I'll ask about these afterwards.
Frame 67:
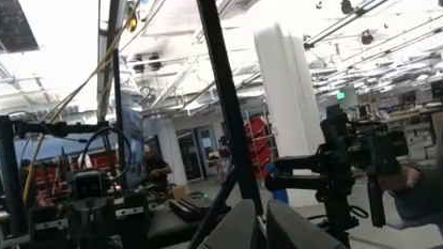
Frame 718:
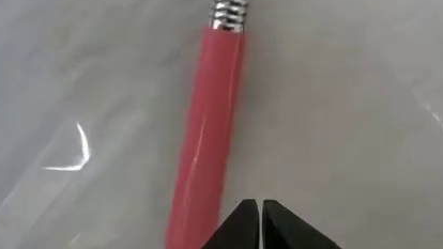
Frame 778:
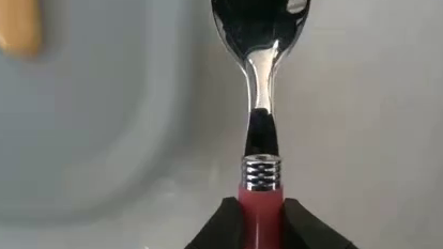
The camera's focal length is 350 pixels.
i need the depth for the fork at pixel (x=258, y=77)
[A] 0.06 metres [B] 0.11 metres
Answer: B
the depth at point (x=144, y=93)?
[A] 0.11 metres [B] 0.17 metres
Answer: B
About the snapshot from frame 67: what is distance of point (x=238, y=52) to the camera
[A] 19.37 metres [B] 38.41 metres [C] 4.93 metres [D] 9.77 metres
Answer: C
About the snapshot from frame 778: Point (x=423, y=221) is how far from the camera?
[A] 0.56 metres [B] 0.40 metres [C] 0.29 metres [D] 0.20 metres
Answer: D
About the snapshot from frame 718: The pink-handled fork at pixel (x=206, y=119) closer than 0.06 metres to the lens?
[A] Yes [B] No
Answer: B
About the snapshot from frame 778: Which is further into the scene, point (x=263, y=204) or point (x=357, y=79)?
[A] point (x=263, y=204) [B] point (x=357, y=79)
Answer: B
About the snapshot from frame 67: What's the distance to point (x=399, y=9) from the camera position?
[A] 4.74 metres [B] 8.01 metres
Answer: A
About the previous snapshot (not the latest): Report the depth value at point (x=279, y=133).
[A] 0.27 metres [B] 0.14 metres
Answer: B
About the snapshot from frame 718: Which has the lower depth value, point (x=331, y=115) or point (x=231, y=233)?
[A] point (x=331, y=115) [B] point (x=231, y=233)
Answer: B
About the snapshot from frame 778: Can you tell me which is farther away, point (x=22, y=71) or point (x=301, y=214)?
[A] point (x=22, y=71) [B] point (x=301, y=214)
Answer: A
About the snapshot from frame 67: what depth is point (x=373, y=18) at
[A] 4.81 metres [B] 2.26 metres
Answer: A
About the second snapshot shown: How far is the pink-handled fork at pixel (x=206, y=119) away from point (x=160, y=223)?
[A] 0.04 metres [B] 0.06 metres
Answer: B
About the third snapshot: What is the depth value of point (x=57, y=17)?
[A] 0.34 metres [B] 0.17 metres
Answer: B
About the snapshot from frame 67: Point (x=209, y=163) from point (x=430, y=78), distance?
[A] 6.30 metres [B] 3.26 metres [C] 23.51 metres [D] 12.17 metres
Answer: B
